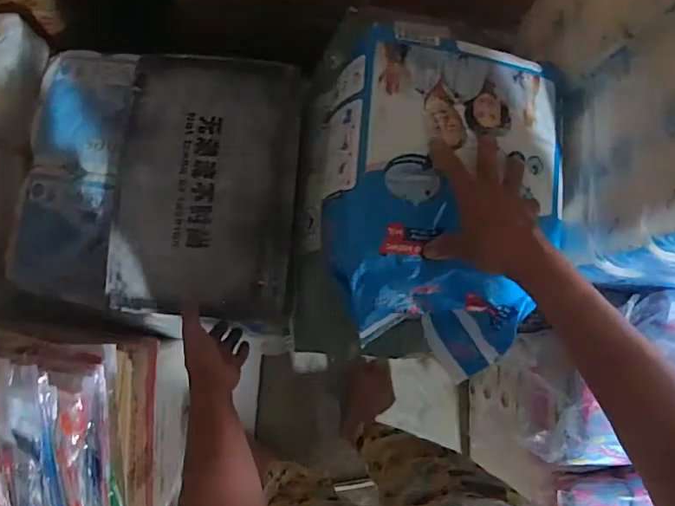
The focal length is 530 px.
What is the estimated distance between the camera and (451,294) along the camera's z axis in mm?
513

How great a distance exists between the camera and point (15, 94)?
0.679 meters

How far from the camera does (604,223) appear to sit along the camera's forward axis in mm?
462

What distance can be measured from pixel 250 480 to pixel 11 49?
71.1 centimetres

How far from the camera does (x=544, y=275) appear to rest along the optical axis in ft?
1.226

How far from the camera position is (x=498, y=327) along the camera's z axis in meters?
0.528

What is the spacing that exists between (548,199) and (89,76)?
680 millimetres

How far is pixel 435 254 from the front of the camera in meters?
0.487

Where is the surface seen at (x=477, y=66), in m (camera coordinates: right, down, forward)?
(0.138, -0.189, 0.501)

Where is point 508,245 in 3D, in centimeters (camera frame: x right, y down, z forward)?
(13.0, -0.6, 39.4)

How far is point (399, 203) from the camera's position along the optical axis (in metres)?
0.479

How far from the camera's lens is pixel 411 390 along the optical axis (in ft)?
4.024

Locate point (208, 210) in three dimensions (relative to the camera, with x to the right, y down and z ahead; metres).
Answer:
(-0.156, -0.052, 0.635)

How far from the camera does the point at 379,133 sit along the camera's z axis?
1.582 feet

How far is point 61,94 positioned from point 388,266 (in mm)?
590

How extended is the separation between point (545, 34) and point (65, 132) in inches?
27.07
